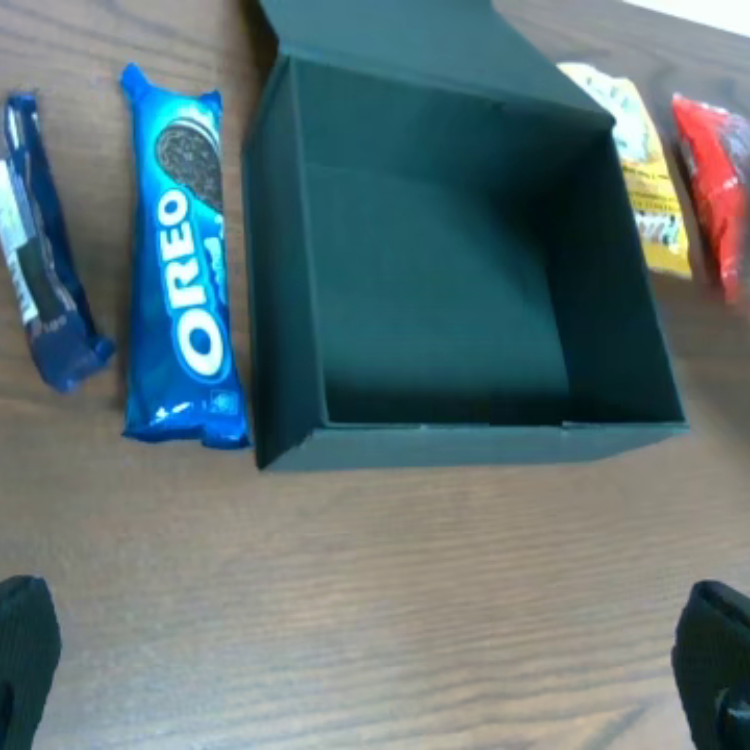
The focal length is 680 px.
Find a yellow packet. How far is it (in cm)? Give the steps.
Position in the image: (651, 186)
Edge pixels: (593, 67), (687, 276)
Size in the image = sqrt((687 - 593)^2 + (276 - 67)^2) = 229 px
Real size: about 17.0 cm
Depth = focal length * real size / size in the image = 680 * 17.0 / 229 = 50.5 cm
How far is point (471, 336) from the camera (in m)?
0.399
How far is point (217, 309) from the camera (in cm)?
30.3
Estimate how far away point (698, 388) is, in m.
0.462
